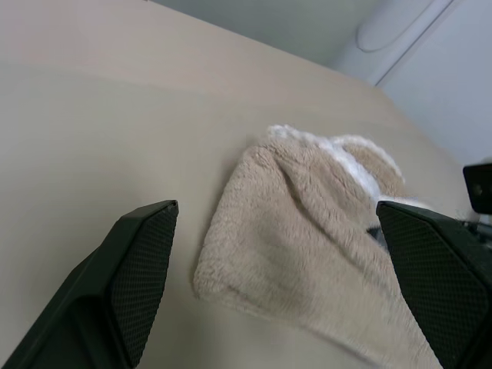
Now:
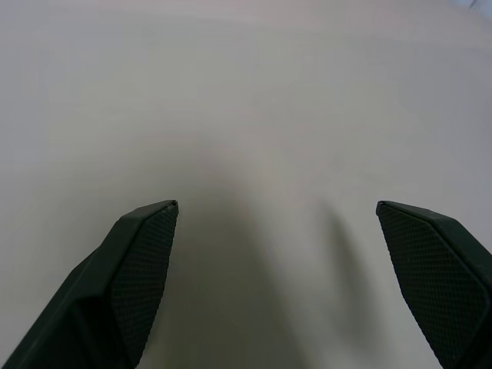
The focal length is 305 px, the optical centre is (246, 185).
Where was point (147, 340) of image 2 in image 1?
on the gripper
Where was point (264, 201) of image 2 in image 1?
hidden
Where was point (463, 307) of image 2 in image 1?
on the gripper
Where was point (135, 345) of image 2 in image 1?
on the gripper
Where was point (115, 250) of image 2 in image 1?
on the gripper
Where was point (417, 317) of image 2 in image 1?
on the gripper
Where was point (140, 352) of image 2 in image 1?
on the gripper
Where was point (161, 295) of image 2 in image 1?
on the gripper
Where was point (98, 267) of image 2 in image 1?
on the gripper
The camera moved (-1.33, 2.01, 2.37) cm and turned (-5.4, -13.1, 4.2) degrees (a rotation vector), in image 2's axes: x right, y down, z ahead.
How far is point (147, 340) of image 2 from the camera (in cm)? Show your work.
Same point in image 1: it moves with the camera, so can't triangulate
Estimated depth ≈ 7.3 cm
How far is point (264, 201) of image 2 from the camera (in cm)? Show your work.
Same point in image 1: hidden, so can't triangulate
Estimated depth ≈ 13.8 cm
